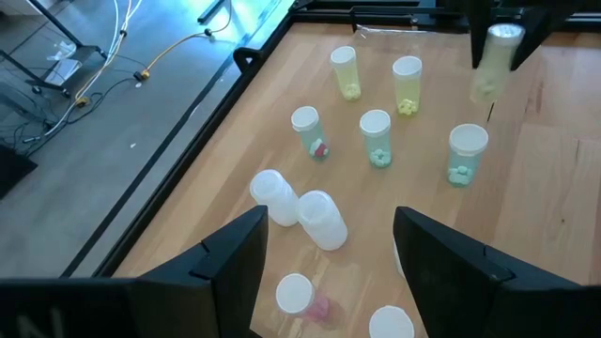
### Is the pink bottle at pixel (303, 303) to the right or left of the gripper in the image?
left

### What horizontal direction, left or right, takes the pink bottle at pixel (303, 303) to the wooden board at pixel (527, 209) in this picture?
right

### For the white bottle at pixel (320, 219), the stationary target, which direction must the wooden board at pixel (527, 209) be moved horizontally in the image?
left

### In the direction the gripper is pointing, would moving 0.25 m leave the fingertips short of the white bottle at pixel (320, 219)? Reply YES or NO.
NO

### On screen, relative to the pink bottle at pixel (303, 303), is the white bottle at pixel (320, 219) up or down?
up

